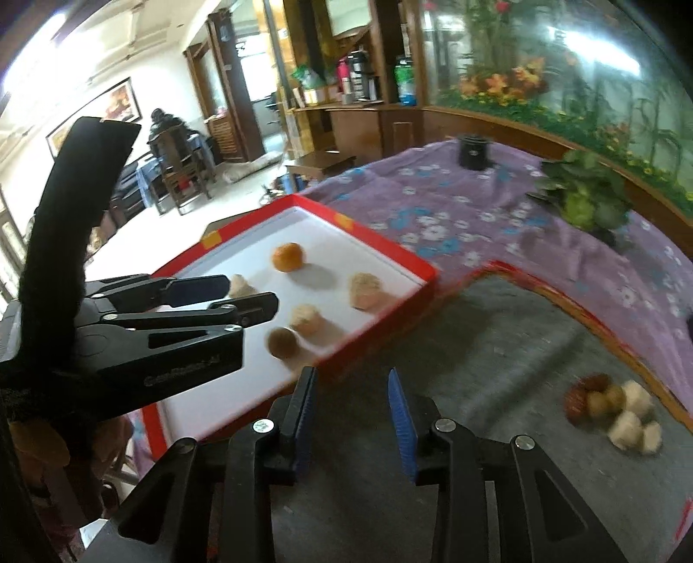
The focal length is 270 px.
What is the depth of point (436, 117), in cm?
108.5
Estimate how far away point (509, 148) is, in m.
0.487
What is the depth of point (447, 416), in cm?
15.9
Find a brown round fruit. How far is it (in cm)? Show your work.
Location: (282, 344)
Endpoints: (276, 328), (287, 358)
Size in the image = sqrt((287 - 276)^2 + (358 - 328)^2) = 32 px
Actual size ≈ 2.4 cm
Depth = focal length * actual size / size in the image = 270 * 2.4 / 32 = 20.2 cm
